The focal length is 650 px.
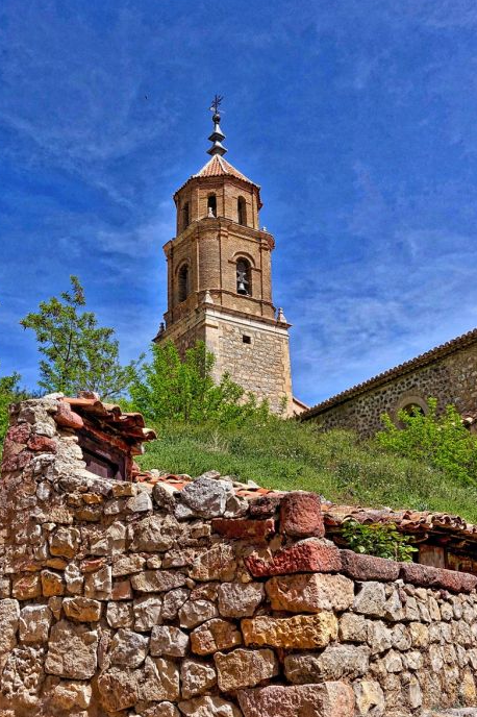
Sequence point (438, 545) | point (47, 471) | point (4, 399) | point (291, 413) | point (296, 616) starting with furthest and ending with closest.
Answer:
1. point (291, 413)
2. point (4, 399)
3. point (438, 545)
4. point (47, 471)
5. point (296, 616)

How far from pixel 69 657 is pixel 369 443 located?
15.2 metres

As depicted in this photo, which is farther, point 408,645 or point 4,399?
point 4,399

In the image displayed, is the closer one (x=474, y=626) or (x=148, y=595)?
(x=148, y=595)

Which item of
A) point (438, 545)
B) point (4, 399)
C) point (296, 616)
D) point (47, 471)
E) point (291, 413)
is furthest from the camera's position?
point (291, 413)

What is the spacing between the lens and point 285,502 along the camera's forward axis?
386cm

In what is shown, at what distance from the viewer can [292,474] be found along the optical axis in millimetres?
12764

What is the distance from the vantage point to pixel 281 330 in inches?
1099

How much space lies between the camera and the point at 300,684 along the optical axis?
3.56 meters

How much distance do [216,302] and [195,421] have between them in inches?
299

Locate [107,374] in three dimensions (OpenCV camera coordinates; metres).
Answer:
(-5.46, 0.67, 27.04)

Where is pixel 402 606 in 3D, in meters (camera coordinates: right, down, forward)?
(1.06, 1.59, 4.22)

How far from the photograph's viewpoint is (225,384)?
22.8m

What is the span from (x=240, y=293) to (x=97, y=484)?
76.3 feet

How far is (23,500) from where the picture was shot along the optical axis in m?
4.83

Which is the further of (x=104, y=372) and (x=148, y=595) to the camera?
(x=104, y=372)

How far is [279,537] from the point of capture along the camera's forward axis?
3847 millimetres

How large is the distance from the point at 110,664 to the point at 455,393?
16830 mm

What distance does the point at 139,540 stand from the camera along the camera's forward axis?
4230mm

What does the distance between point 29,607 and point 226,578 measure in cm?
153

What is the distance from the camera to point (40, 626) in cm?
436

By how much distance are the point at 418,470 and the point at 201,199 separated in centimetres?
1766

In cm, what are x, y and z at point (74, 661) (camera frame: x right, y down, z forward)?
(-105, 194, 418)
